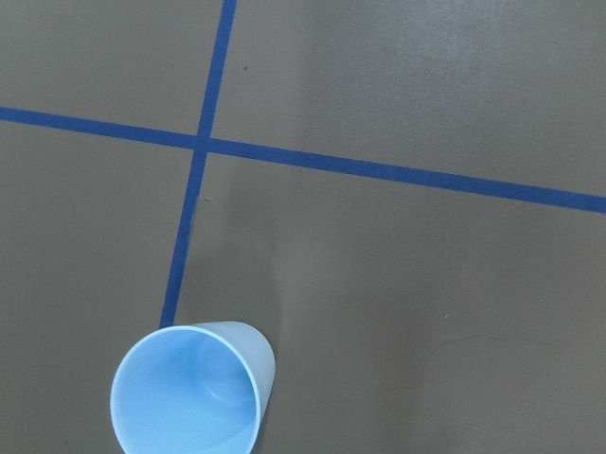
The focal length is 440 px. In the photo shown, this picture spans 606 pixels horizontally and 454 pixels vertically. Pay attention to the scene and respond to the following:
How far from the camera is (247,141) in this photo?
0.301 m

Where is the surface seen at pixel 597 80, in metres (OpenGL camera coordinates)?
(0.183, 0.090, -0.270)

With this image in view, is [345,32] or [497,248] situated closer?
[497,248]

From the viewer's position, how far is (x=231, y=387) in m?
0.290

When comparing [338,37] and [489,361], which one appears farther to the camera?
[338,37]

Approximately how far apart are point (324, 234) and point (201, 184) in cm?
9.3

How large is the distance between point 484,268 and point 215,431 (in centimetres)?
19.2

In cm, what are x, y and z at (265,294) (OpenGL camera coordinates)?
(-2.5, -4.7, -29.4)

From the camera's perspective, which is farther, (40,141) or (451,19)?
(40,141)

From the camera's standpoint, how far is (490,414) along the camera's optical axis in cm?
27.1

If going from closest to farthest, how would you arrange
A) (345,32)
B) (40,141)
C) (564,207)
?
(564,207)
(345,32)
(40,141)

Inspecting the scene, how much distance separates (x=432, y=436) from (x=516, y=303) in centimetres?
9.9

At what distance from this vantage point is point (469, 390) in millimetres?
273

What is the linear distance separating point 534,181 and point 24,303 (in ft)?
1.190

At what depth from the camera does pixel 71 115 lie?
1.055 ft

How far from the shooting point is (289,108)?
0.978ft

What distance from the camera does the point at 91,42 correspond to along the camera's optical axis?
32.2 cm

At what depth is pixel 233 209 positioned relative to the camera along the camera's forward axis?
0.300 meters

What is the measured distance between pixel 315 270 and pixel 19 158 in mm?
237

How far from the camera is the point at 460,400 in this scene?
274 mm

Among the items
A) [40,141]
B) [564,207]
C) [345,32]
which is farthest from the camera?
[40,141]

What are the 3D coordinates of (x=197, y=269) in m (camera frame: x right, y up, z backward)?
(-0.073, -0.030, -0.302)

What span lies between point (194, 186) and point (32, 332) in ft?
0.528
